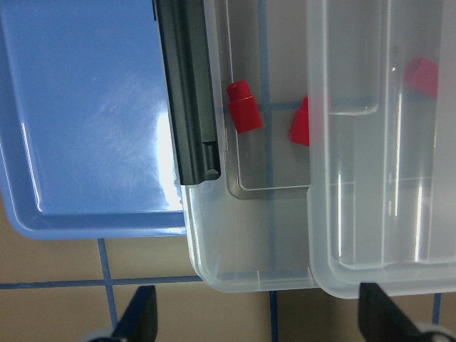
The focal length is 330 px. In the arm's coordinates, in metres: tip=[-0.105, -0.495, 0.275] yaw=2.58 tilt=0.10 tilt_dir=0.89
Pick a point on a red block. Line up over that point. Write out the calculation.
Red block: at (243, 107)
Going straight down, the gripper lands at: (243, 171)
Gap right in the image ≈ 0.000 m
Gap up in the image ≈ 0.083 m
Image right, in the arm's axes = (cos(yaw), sin(yaw)) = (cos(2.58), sin(2.58)) = (-0.846, 0.533)
Image up, in the arm's axes = (-sin(yaw), cos(yaw)) = (-0.533, -0.846)
Move = gap right · image right + gap up · image up = 0.000 · (-0.846, 0.533) + 0.083 · (-0.533, -0.846) = (-0.044, -0.070) m
New position = tip + move = (-0.105, -0.495) + (-0.044, -0.070) = (-0.149, -0.565) m
Length of the move = √((-0.044)² + (-0.070)²) = 0.083 m
Lined up before moving (within 0.02 m)? 0.083 ≥ 0.02, so no
